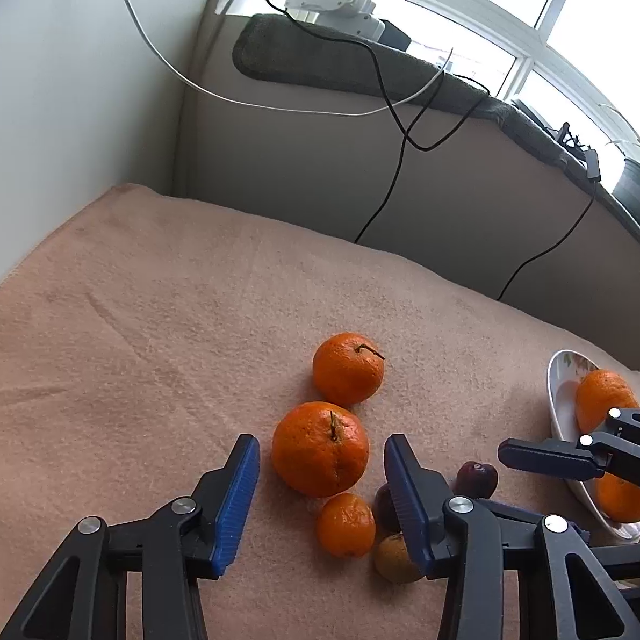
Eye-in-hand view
Q1. Which direction would be a mistaken instruction for sliding from the large orange at (321, 450) over to the plum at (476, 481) in this image, left or right?
A1. Left.

Q2. To push the large orange at (321, 450) closer to the plum, which way in the camera image should the gripper shove it, right or left?
A2. Right.

Q3. Would the peach cloth at (160, 328) be cut away before the middle if you cropped the photo bit by bit from its right side?
A3. No.

Q4. Moving the peach cloth at (160, 328) away from the photo's centre by pushing: which side is the pusher on, left or right?
A4. Right.

